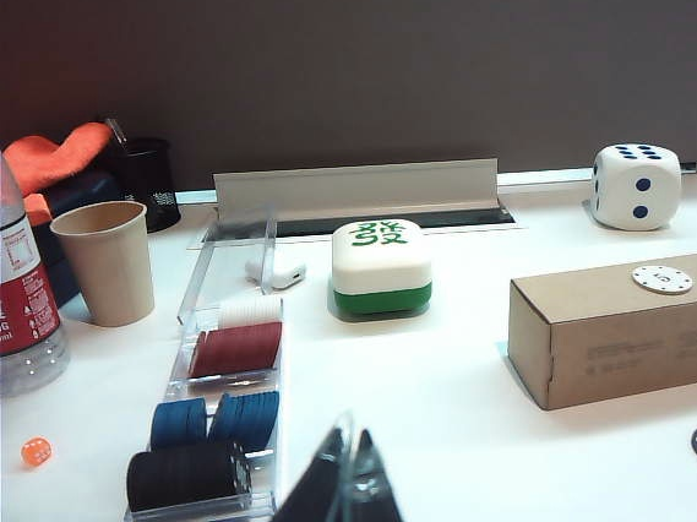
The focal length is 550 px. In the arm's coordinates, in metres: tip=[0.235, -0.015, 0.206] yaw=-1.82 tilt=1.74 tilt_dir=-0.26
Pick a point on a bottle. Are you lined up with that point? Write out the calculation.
Bottle: pixel (22, 303)
Where the gripper would land if it went straight down: below the picture
Gap right in the picture ~ -0.267 m
Gap up in the picture ~ 0.274 m
Picture right, in the arm's axes = (cos(yaw), sin(yaw)) = (cos(-1.82), sin(-1.82)) = (-0.247, -0.969)
Picture up, in the arm's axes = (-sin(yaw), cos(yaw)) = (0.969, -0.247)
Move = gap right * picture right + gap up * picture up = -0.267 * (-0.247, -0.969) + 0.274 * (0.969, -0.247) = (0.331, 0.191) m
Goal = tip + move = (0.235, -0.015) + (0.331, 0.191) = (0.566, 0.176) m
Length of the move = sqrt(0.331**2 + 0.191**2) = 0.382 m
Lined up (within 0.02 m)? 0.382 >= 0.02, so no
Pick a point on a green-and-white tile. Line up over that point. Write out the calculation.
Green-and-white tile: pixel (381, 266)
Where the gripper would land if it went straight down: below the picture
Gap right in the picture ~ -0.020 m
Gap up in the picture ~ 0.352 m
Picture right, in the arm's axes = (cos(yaw), sin(yaw)) = (cos(-1.82), sin(-1.82)) = (-0.247, -0.969)
Picture up, in the arm's axes = (-sin(yaw), cos(yaw)) = (0.969, -0.247)
Move = gap right * picture right + gap up * picture up = -0.020 * (-0.247, -0.969) + 0.352 * (0.969, -0.247) = (0.346, -0.068) m
Goal = tip + move = (0.235, -0.015) + (0.346, -0.068) = (0.581, -0.083) m
Length of the move = sqrt(0.346**2 + (-0.068)**2) = 0.353 m
Already lined up (within 0.02 m)? 0.353 >= 0.02, so no
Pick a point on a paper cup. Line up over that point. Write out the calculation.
Paper cup: pixel (105, 260)
Where the gripper would land if it went straight down: below the picture
Gap right in the picture ~ -0.247 m
Gap up in the picture ~ 0.351 m
Picture right, in the arm's axes = (cos(yaw), sin(yaw)) = (cos(-1.82), sin(-1.82)) = (-0.247, -0.969)
Picture up, in the arm's axes = (-sin(yaw), cos(yaw)) = (0.969, -0.247)
Move = gap right * picture right + gap up * picture up = -0.247 * (-0.247, -0.969) + 0.351 * (0.969, -0.247) = (0.401, 0.153) m
Goal = tip + move = (0.235, -0.015) + (0.401, 0.153) = (0.636, 0.138) m
Length of the move = sqrt(0.401**2 + 0.153**2) = 0.429 m
Already lined up (within 0.02 m)? 0.429 >= 0.02, so no
